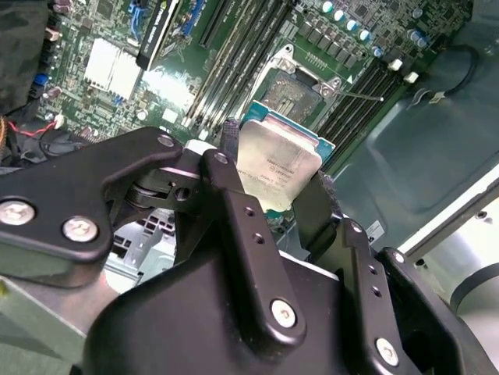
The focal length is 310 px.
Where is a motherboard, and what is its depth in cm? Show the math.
Location: (179, 66)
Edge pixels: (47, 83), (414, 83)
Apparent size = 414 - 47 = 367 px
True size: about 35.5 cm
Depth = focal length * true size / apparent size = 310 * 35.5 / 367 = 30.0 cm
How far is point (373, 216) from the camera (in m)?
0.262
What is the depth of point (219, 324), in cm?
6.2
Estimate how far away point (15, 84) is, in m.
0.251
